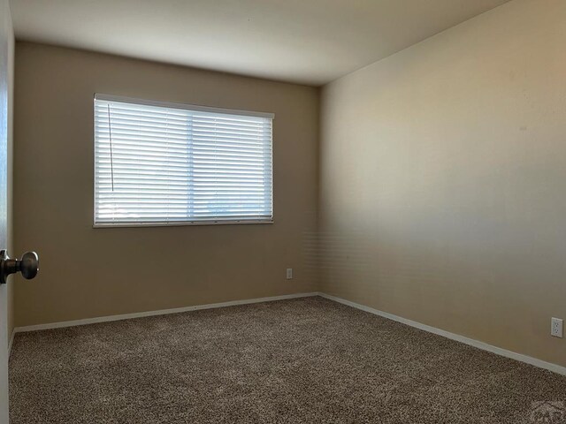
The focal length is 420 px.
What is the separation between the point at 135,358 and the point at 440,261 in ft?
8.29

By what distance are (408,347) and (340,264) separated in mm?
1659

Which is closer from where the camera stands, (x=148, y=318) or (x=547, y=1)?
(x=547, y=1)

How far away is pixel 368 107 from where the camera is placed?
4.35 metres

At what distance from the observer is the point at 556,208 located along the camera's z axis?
271cm

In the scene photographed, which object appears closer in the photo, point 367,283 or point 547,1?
point 547,1

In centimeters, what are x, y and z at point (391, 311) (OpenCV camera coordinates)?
(105, 97, 405)

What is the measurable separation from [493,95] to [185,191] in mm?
2942

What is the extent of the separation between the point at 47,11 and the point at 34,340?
254cm

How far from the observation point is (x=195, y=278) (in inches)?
172

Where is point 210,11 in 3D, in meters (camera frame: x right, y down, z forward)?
(-0.53, -1.48, 3.08)

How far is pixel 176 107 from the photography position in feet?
14.0

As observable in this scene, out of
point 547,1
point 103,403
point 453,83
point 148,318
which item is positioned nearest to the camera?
point 103,403

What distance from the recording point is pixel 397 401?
227 centimetres

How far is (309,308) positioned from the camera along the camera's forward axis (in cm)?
442

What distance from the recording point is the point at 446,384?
8.17 feet

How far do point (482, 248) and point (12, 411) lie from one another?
10.5 ft

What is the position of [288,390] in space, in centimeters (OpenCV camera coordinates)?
(3, 103, 240)

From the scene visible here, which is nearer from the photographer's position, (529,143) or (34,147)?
(529,143)

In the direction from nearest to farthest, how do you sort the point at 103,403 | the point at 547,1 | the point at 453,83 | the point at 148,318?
the point at 103,403 → the point at 547,1 → the point at 453,83 → the point at 148,318

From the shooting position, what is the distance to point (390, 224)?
13.3 ft

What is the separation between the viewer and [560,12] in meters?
2.68

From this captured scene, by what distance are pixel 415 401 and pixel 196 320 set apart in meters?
2.29
